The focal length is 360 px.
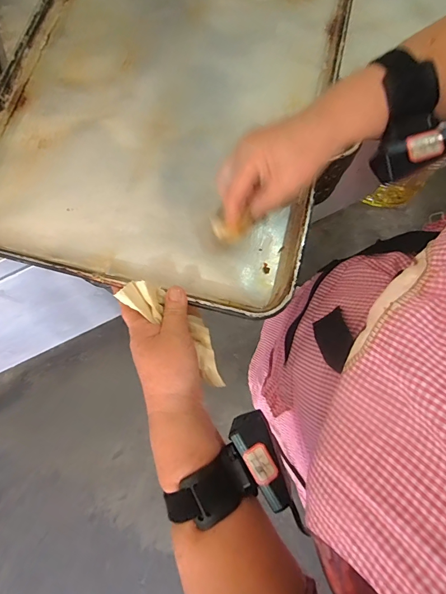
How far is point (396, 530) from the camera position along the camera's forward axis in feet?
0.668

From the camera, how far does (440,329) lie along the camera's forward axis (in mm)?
226

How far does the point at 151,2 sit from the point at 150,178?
0.288 m

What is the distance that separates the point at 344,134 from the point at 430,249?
0.361 ft

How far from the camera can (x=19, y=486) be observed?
123.9 centimetres

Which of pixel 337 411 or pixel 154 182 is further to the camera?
pixel 154 182

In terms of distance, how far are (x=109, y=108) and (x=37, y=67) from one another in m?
0.129

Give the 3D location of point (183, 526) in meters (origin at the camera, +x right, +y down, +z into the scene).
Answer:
(-0.031, 0.169, 0.289)

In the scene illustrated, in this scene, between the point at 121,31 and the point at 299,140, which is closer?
the point at 299,140

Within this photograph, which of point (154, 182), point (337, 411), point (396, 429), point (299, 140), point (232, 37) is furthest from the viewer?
point (232, 37)

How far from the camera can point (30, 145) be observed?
412 mm

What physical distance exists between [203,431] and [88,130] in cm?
36.6

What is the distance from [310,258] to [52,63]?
1.096 m

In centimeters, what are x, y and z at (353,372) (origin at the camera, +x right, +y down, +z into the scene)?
(8.7, 4.9, 25.9)

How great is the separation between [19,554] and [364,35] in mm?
1717

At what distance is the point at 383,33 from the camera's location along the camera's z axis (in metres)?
0.591

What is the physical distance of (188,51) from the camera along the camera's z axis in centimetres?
43.7

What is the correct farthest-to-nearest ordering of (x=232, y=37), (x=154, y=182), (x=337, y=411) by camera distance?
(x=232, y=37)
(x=154, y=182)
(x=337, y=411)

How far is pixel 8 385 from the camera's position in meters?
1.323

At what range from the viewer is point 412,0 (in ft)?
2.025

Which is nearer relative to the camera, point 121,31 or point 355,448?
point 355,448

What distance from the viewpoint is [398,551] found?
0.658ft

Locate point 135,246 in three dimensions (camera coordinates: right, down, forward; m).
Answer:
(-0.098, -0.058, 0.384)
